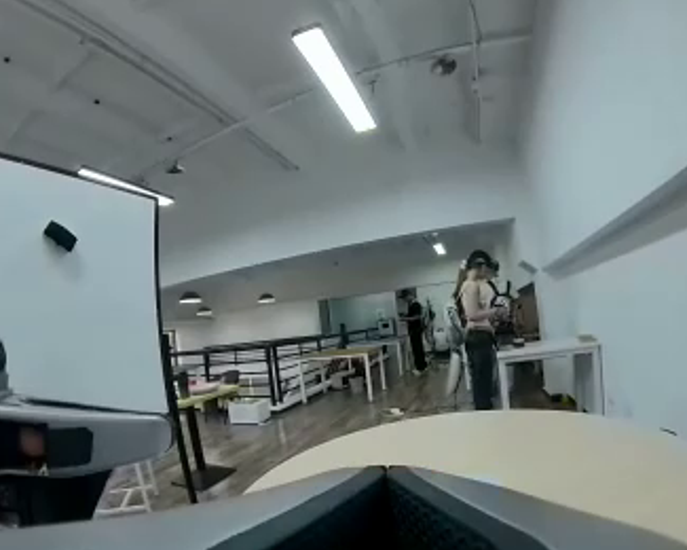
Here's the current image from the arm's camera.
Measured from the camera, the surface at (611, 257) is 1.6 m away.
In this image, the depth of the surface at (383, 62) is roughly 2.4 m.
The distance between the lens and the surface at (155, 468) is 2.4 m.
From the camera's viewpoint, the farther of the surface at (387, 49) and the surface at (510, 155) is the surface at (510, 155).
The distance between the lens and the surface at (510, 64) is 2.2 m.
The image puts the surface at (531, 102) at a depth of 2.3 m.
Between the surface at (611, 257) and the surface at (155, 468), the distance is 4.1 m.
